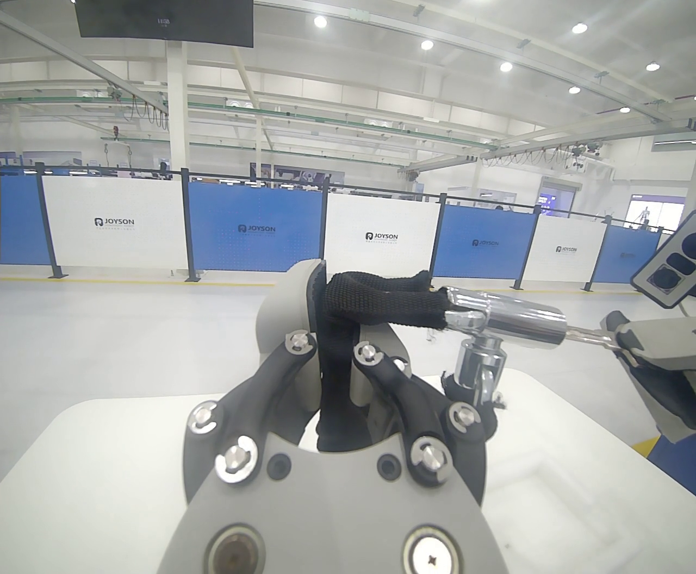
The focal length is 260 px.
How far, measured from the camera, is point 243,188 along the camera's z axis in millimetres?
2681

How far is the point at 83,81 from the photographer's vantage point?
398.0cm

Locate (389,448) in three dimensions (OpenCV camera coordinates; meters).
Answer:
(0.013, 0.042, 0.066)

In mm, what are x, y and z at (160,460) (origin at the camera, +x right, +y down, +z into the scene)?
(-257, 251, 359)

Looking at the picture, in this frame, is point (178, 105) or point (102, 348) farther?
point (178, 105)

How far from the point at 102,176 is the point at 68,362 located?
2033 mm

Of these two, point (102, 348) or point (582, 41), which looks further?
point (582, 41)

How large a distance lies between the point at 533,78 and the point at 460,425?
20.781ft

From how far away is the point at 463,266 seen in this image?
3.279 meters

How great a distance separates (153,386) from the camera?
1.272 meters

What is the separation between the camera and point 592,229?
11.322 feet

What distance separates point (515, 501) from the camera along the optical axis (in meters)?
0.333

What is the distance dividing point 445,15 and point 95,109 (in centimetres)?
602.3

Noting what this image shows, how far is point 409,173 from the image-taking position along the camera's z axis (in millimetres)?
5836

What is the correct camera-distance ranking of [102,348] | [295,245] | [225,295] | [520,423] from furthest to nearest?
[295,245] → [225,295] → [102,348] → [520,423]

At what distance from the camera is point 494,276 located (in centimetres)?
338.5

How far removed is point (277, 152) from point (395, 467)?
6.402 metres
